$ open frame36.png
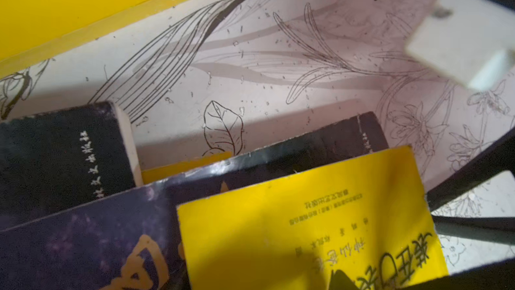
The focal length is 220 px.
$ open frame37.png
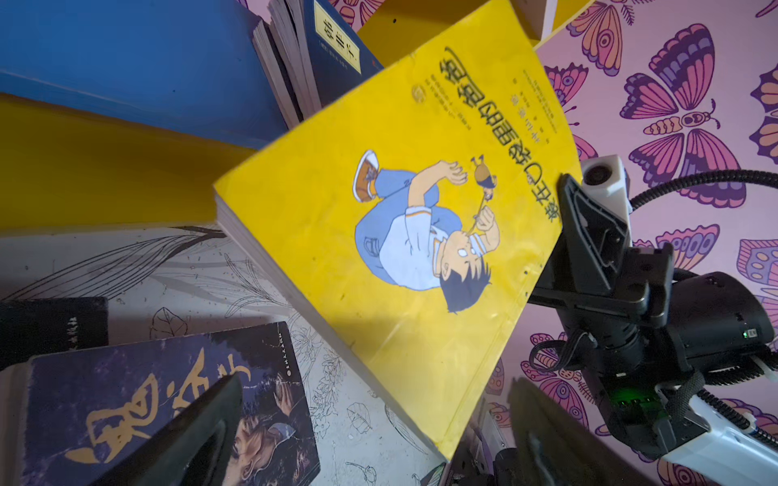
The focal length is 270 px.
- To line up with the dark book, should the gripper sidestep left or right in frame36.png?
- left
